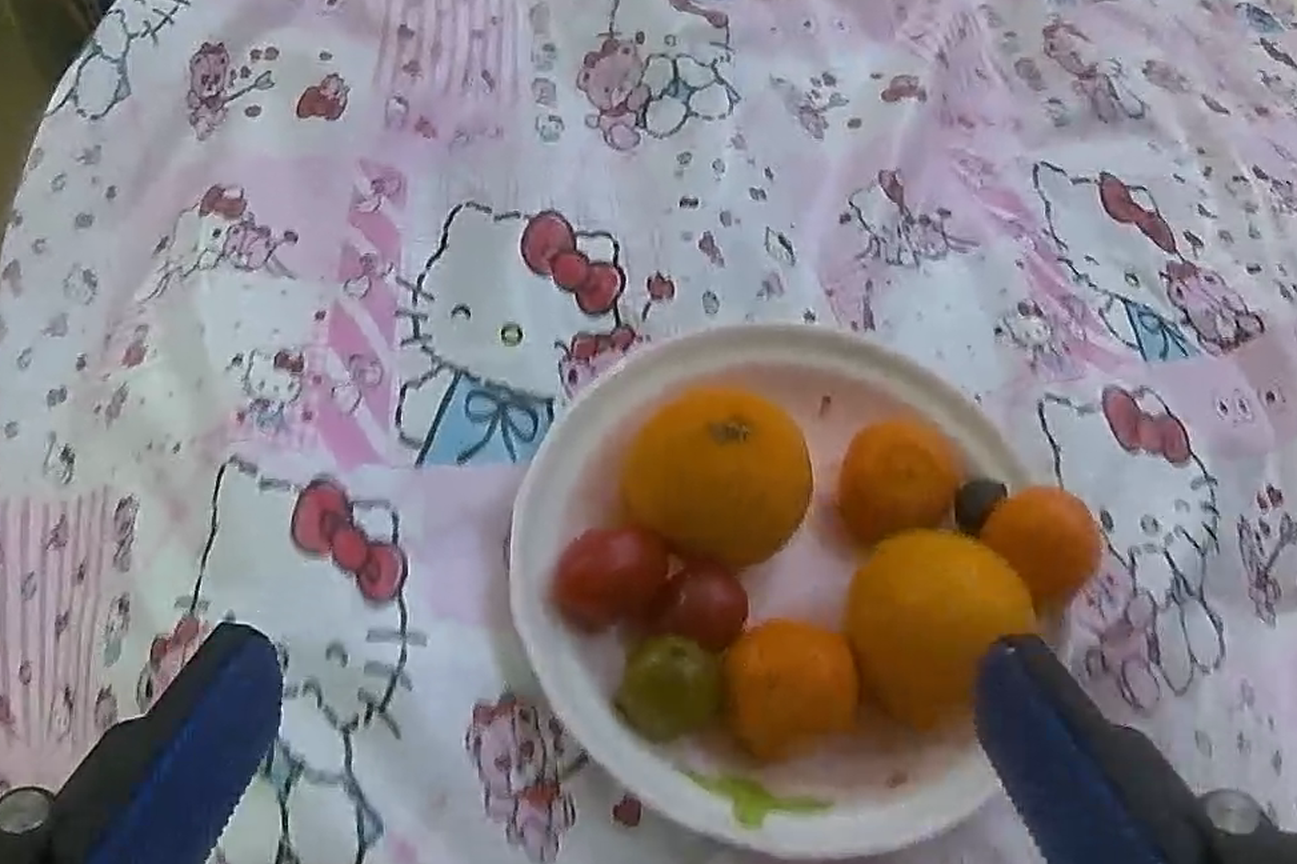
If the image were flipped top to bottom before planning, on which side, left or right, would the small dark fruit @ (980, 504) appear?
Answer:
right
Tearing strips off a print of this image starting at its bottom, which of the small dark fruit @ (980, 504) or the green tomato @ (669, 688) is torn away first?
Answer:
the green tomato
